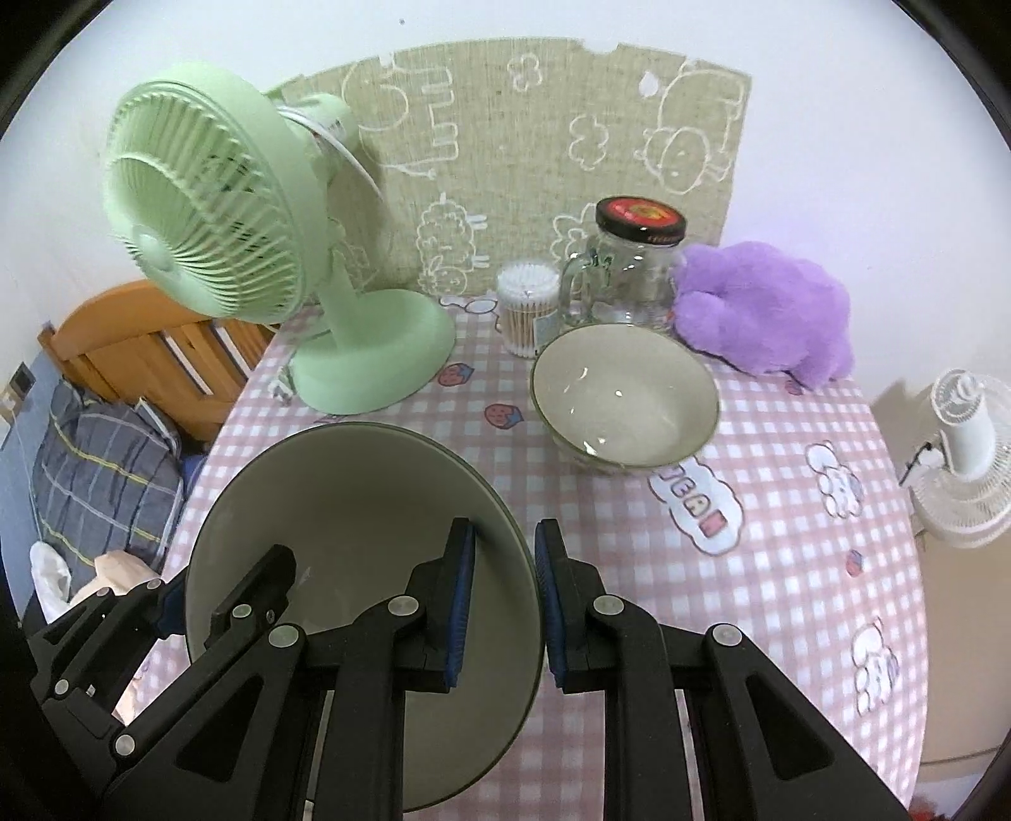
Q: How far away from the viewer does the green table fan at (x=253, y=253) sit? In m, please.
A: Maybe 0.159 m.
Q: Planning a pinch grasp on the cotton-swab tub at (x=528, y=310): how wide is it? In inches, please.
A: Looks like 1.9 in.
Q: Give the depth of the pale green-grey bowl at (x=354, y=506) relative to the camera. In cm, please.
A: Its depth is about 14.0 cm.
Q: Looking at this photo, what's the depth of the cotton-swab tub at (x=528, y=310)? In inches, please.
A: Close to 12.2 in.
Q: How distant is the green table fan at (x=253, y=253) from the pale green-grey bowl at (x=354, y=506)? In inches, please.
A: roughly 5.7 in
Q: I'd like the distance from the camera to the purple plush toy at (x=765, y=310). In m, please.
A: That's 0.287 m.
